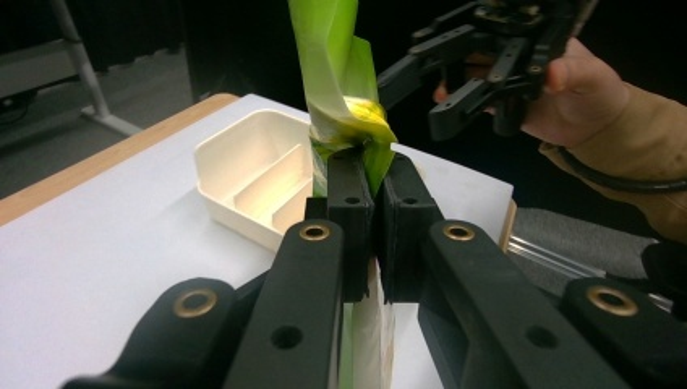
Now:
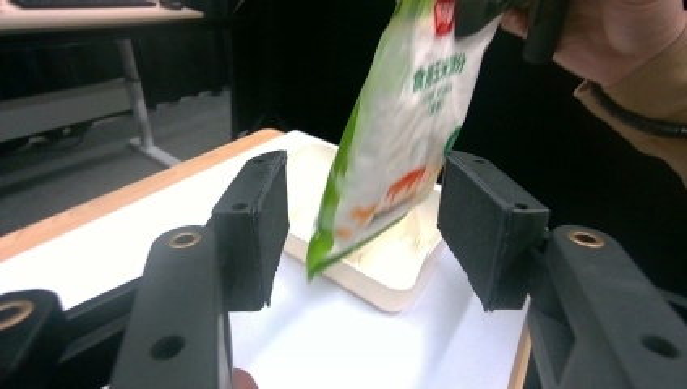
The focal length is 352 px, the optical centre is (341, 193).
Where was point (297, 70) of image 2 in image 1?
[255, 22]
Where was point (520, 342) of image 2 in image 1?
hidden
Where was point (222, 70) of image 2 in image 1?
[177, 25]
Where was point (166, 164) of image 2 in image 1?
[125, 133]
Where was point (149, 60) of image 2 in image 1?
[91, 17]
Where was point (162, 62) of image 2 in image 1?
[107, 18]
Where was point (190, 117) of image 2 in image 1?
[147, 79]
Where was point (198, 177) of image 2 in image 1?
[145, 155]
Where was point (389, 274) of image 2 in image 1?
hidden
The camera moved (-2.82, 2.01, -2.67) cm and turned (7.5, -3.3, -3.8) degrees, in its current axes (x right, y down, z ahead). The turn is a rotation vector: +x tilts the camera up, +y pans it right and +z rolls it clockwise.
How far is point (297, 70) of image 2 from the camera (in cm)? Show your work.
Match in image 1: (255, 22)
Lens distortion: small
Without the rotation = (255, 22) rotated by (-7.5, 3.3, 3.8) degrees = (289, 73)
Disparity in x = 289 − 297 = -8 px, too small to triangulate
Depth ≈ 143.7 cm
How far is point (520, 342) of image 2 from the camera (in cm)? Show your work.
Match in image 1: hidden, so can't triangulate
Depth ≈ 36.9 cm
